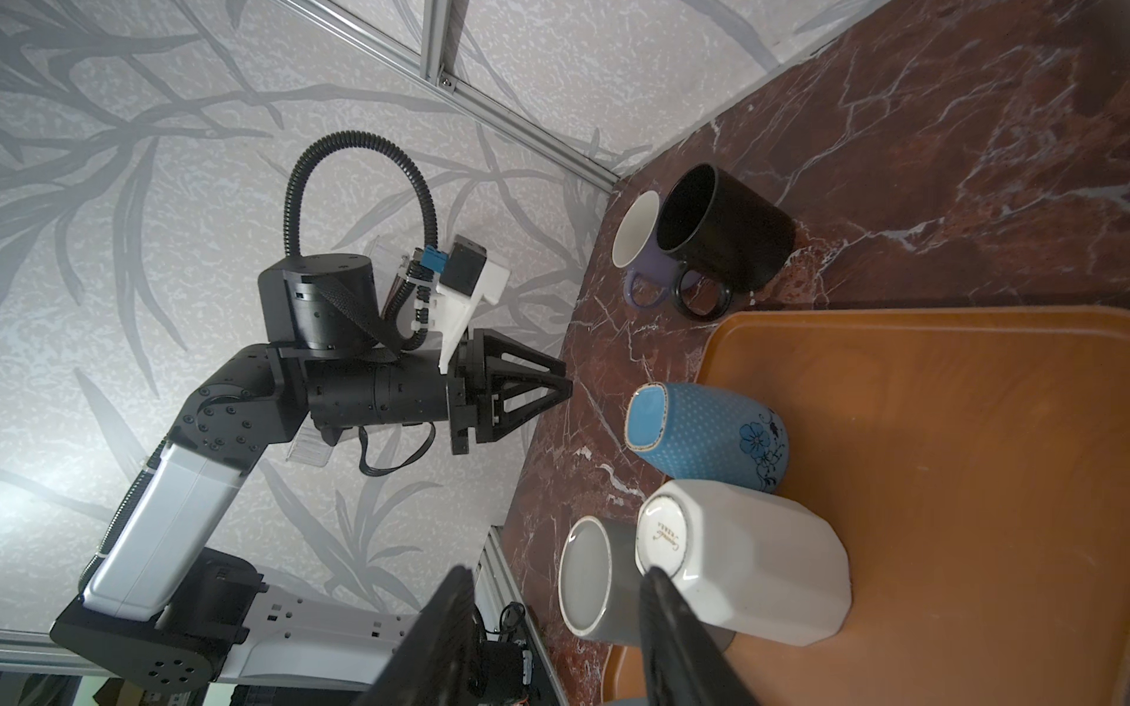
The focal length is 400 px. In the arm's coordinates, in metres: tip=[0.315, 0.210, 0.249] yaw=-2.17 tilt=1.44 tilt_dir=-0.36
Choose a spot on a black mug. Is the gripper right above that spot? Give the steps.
Black mug: at (727, 236)
Spot straight below the gripper: (1023, 683)
Gap right in the picture ≈ 0.023 m (measured parallel to the ground, though from here the point appears left of the landing spot)
Gap up in the picture ≈ 0.283 m
Picture right, in the arm's axes = (cos(yaw), sin(yaw)) = (cos(-2.17), sin(-2.17)) = (-0.564, -0.826)
Picture up, in the arm's axes = (-sin(yaw), cos(yaw)) = (0.826, -0.564)
Move = gap right × picture right + gap up × picture up = 0.023 × (-0.564, -0.826) + 0.283 × (0.826, -0.564) = (0.221, -0.179) m
New position = tip + move = (0.315, 0.210) + (0.221, -0.179) = (0.536, 0.031) m
Distance to move = √(0.221² + (-0.179)²) = 0.284 m
Lined up (within 0.02 m)? 0.284 ≥ 0.02, so no
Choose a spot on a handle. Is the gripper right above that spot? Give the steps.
Handle: at (688, 312)
Spot straight below the gripper: (1023, 683)
Gap right in the picture ≈ -0.063 m
Gap up in the picture ≈ 0.310 m
Picture right, in the arm's axes = (cos(yaw), sin(yaw)) = (cos(-2.17), sin(-2.17)) = (-0.564, -0.826)
Picture up, in the arm's axes = (-sin(yaw), cos(yaw)) = (0.826, -0.564)
Move = gap right × picture right + gap up × picture up = -0.063 × (-0.564, -0.826) + 0.310 × (0.826, -0.564) = (0.292, -0.123) m
New position = tip + move = (0.315, 0.210) + (0.292, -0.123) = (0.607, 0.087) m
Distance to move = √(0.292² + (-0.123)²) = 0.317 m
Lined up (within 0.02 m)? 0.317 ≥ 0.02, so no
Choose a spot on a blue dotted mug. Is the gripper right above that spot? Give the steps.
Blue dotted mug: at (704, 432)
Spot straight below the gripper: (1023, 683)
Gap right in the picture ≈ -0.055 m
Gap up in the picture ≈ 0.134 m
Picture right, in the arm's axes = (cos(yaw), sin(yaw)) = (cos(-2.17), sin(-2.17)) = (-0.564, -0.826)
Picture up, in the arm's axes = (-sin(yaw), cos(yaw)) = (0.826, -0.564)
Move = gap right × picture right + gap up × picture up = -0.055 × (-0.564, -0.826) + 0.134 × (0.826, -0.564) = (0.142, -0.030) m
New position = tip + move = (0.315, 0.210) + (0.142, -0.030) = (0.457, 0.180) m
Distance to move = √(0.142² + (-0.030)²) = 0.145 m
Lined up (within 0.02 m)? 0.145 ≥ 0.02, so no
